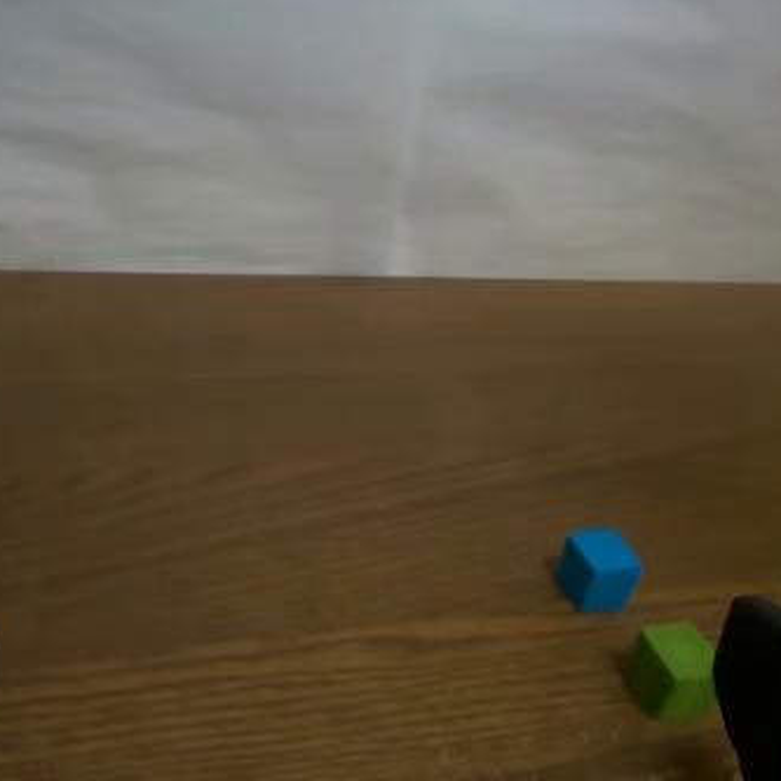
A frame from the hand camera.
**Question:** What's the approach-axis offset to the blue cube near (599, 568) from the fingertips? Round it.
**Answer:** The blue cube near (599, 568) is 21 cm ahead.

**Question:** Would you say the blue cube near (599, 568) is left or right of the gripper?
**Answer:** From what I can see, right.

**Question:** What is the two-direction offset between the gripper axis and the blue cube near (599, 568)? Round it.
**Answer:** Go 11 cm to the right and 17 cm down.

